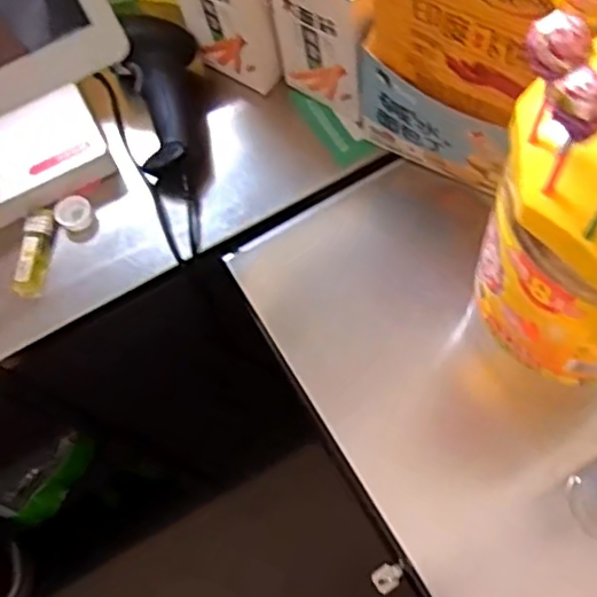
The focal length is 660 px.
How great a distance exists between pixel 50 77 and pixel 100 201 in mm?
118

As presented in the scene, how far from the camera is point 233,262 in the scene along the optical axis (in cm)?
57.5

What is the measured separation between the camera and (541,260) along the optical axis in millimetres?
338

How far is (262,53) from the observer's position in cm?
59.4

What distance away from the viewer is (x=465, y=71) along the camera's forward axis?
0.449 metres

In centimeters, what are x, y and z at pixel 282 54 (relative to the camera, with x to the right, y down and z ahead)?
(-0.8, -20.6, 59.2)

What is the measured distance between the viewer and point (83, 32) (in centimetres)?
49.6

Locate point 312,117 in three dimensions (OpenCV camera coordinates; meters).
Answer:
(0.018, -0.160, 0.613)

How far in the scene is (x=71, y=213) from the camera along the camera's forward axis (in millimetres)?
598

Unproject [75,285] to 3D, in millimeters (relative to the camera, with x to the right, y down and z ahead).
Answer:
(-222, -8, 703)

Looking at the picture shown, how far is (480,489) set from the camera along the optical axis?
2.681 feet

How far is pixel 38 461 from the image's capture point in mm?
871

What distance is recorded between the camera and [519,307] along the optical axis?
1.249ft
